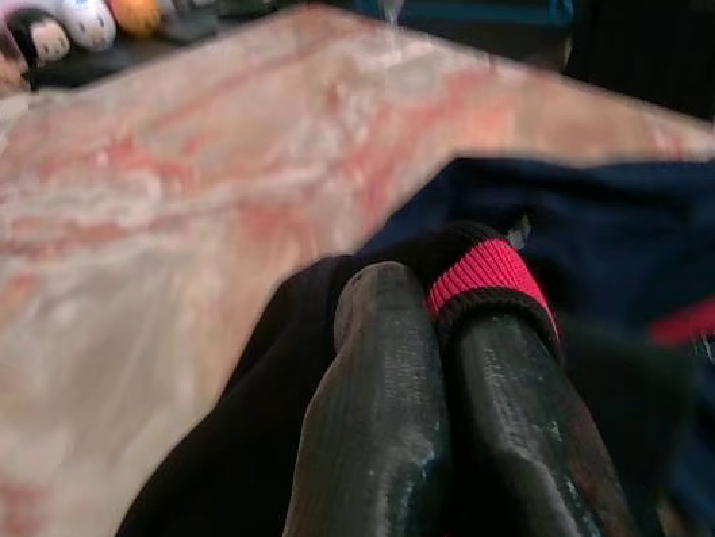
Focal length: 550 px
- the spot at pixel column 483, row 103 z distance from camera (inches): 19.4
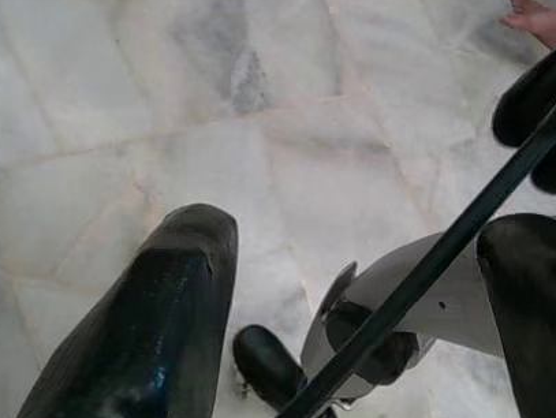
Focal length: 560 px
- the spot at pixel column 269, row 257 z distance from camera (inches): 32.7
